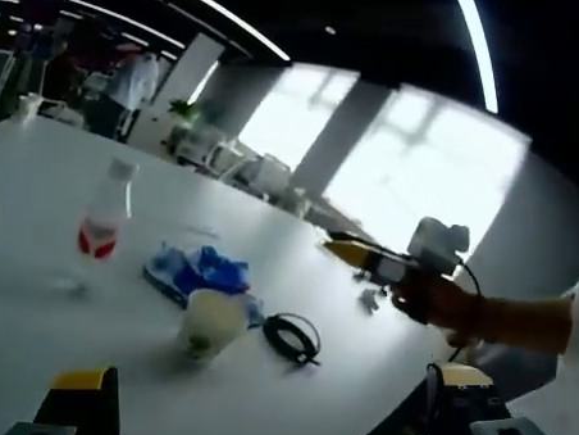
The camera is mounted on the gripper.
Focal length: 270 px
How wide does the paper cup at (214, 321) measure? Reply in plain English. Answer: It's about 6.7 cm across.
Camera distance of the paper cup at (214, 321)? Reply in plain English. Answer: I'd say 29.0 cm.
